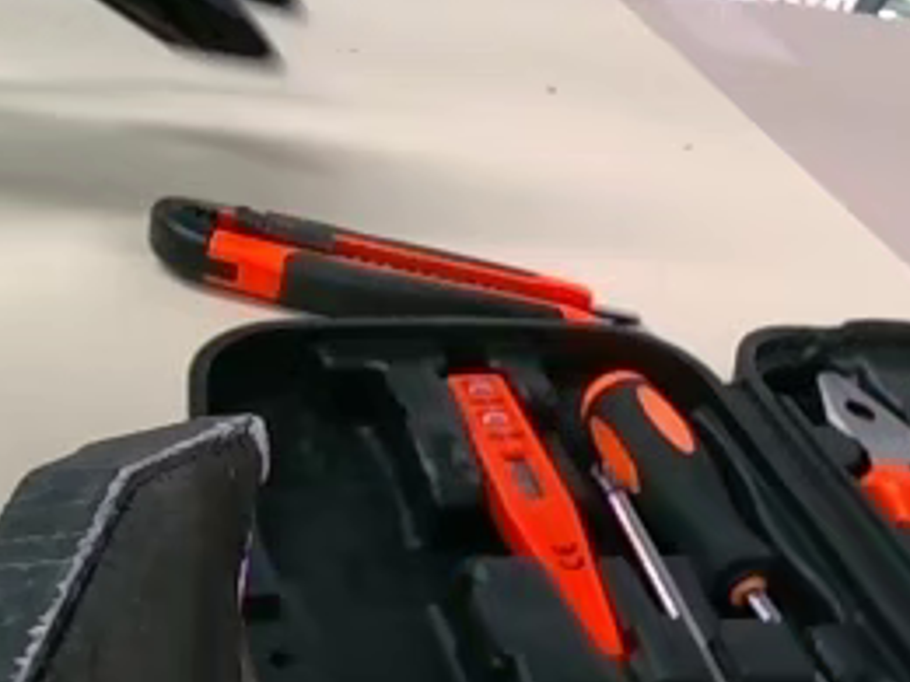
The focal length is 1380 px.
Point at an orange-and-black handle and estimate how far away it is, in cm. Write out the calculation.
Position in the image: (652, 449)
Edge pixels: (643, 513), (713, 460)
Apparent size = sqrt((713 - 643)^2 + (513 - 460)^2) = 88 px
Real size ≈ 2.2 cm
Depth = focal length * real size / apparent size = 1380 * 2.2 / 88 = 34.5 cm
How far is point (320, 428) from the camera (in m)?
0.347
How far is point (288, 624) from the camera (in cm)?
26.6
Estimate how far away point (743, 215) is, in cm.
56.4
